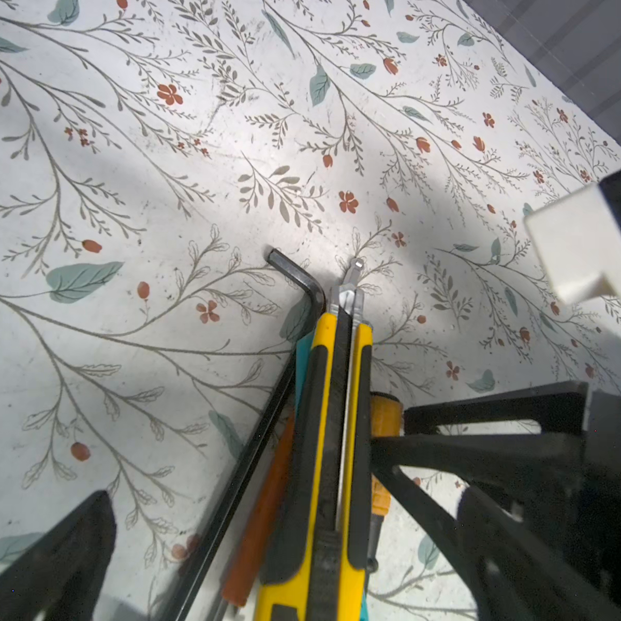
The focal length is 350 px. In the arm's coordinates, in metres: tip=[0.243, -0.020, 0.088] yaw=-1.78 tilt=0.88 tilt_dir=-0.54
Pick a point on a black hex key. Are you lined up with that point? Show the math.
Black hex key: pixel (298, 279)
Going straight down, the gripper lands at: (218, 484)
Gap right in the image: about 0.039 m
Gap up in the image: about 0.100 m
Image right, in the arm's axes = (cos(yaw), sin(yaw)) = (cos(-1.78), sin(-1.78)) = (-0.208, -0.978)
Image up, in the arm's axes = (-sin(yaw), cos(yaw)) = (0.978, -0.208)
Move = gap right * image right + gap up * image up = 0.039 * (-0.208, -0.978) + 0.100 * (0.978, -0.208) = (0.090, -0.059) m
New position = tip + move = (0.243, -0.020) + (0.090, -0.059) = (0.333, -0.079) m
Length of the move = sqrt(0.090^2 + (-0.059)^2) = 0.108 m
Lined up (within 0.02 m)? 0.108 >= 0.02, so no
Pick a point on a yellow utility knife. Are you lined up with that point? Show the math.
Yellow utility knife: pixel (336, 430)
Going straight down, the gripper lands at: (218, 484)
Gap right in the image: about 0.043 m
Gap up in the image: about 0.021 m
Image right, in the arm's axes = (cos(yaw), sin(yaw)) = (cos(-1.78), sin(-1.78)) = (-0.208, -0.978)
Image up, in the arm's axes = (-sin(yaw), cos(yaw)) = (0.978, -0.208)
Move = gap right * image right + gap up * image up = 0.043 * (-0.208, -0.978) + 0.021 * (0.978, -0.208) = (0.012, -0.046) m
New position = tip + move = (0.243, -0.020) + (0.012, -0.046) = (0.255, -0.066) m
Length of the move = sqrt(0.012^2 + (-0.046)^2) = 0.048 m
Lined up (within 0.02 m)? 0.048 >= 0.02, so no
